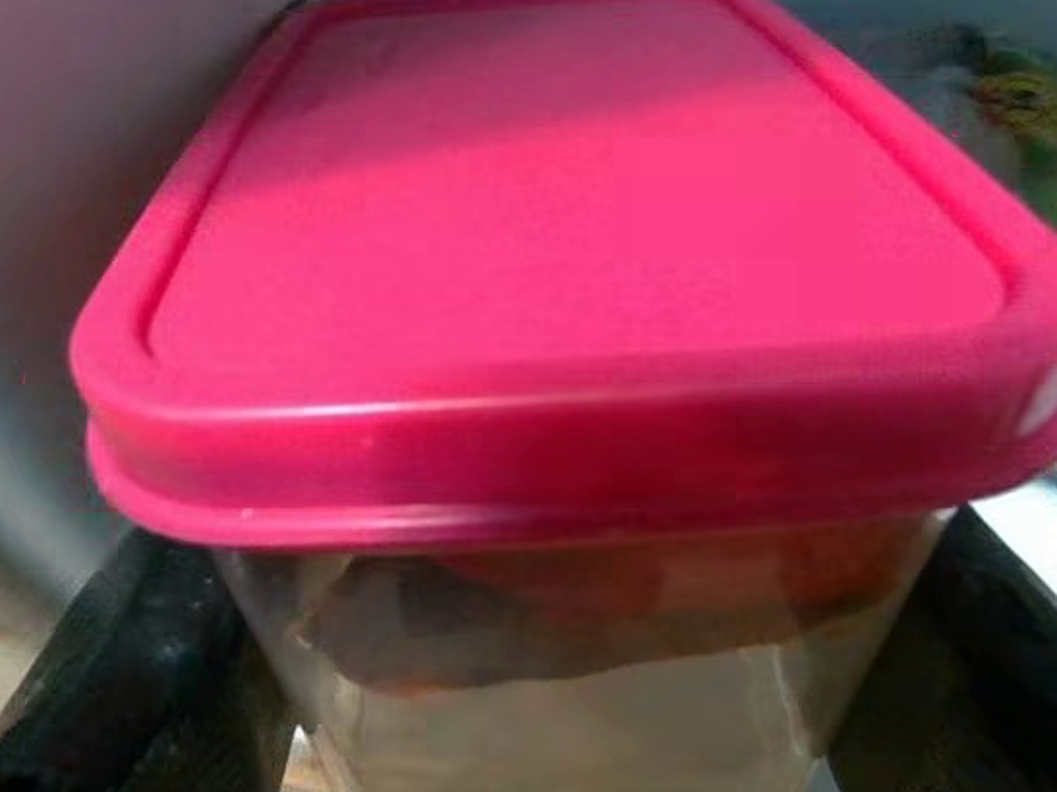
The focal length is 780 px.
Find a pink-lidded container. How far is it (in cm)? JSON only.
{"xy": [569, 342], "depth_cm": 5.2}
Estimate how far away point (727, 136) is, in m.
0.070
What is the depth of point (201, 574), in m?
0.062
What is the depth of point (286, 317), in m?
0.054
